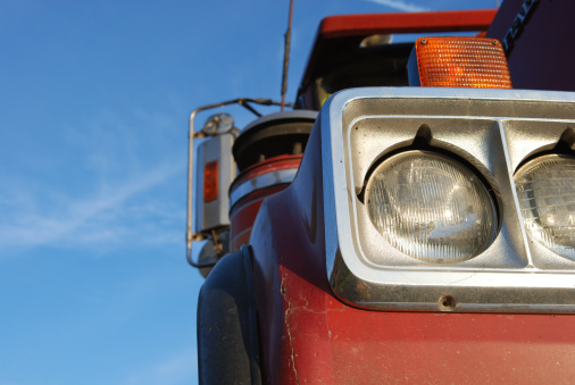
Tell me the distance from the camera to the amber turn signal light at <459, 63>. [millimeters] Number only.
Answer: 1108
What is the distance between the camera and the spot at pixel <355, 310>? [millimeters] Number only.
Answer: 955
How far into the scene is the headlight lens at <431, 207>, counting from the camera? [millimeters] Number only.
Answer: 979
